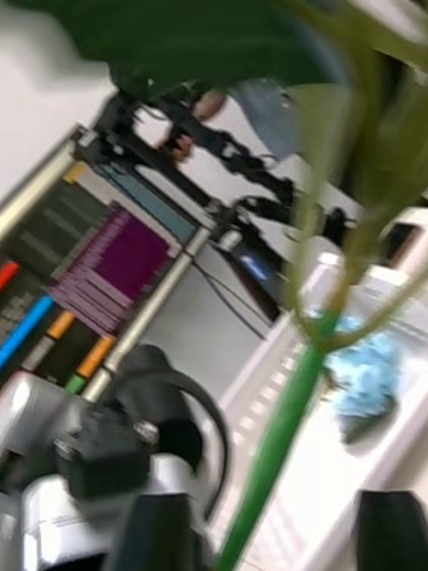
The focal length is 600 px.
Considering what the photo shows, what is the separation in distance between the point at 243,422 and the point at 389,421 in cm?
23.5

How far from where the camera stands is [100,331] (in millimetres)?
2034

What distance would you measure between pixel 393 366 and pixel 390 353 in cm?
2.0

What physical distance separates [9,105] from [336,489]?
1.710m

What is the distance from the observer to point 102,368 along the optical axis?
200.9 centimetres

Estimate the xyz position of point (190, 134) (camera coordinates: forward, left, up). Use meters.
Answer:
(1.088, 0.043, 0.280)

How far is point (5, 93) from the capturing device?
6.403 ft

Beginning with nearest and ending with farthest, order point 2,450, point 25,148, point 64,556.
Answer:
point 64,556, point 2,450, point 25,148

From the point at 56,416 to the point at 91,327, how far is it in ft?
5.742

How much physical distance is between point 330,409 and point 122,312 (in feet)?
4.423

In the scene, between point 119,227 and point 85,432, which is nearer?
point 85,432

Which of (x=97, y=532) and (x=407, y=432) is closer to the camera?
(x=97, y=532)

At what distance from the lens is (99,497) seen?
156 millimetres

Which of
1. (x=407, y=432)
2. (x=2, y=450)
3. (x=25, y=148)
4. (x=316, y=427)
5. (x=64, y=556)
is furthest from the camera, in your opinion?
(x=25, y=148)

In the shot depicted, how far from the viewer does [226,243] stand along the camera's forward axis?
116.1cm

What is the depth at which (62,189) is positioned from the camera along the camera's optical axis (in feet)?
6.626

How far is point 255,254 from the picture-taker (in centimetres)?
116.0

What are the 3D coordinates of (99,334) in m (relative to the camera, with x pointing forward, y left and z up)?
(2.031, 0.373, -0.157)

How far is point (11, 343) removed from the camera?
75.92 inches

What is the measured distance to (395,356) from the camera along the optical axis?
740 mm

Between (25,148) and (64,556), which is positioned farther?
(25,148)

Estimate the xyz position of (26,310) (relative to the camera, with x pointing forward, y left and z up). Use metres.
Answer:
(1.954, 0.588, -0.074)

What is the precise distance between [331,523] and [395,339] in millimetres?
256
